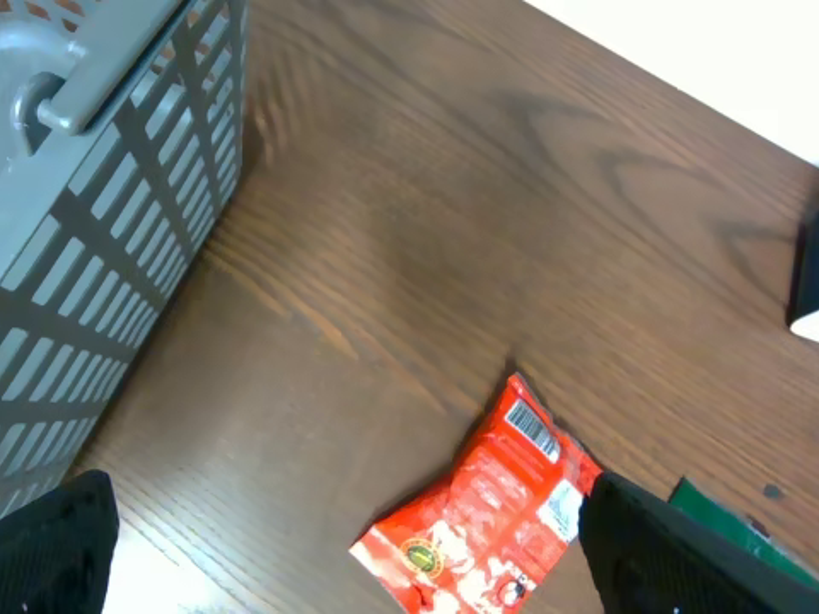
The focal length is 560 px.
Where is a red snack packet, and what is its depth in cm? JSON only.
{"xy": [461, 553], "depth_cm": 35.5}
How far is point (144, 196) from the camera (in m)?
0.230
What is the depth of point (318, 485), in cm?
38.8
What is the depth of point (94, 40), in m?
0.151
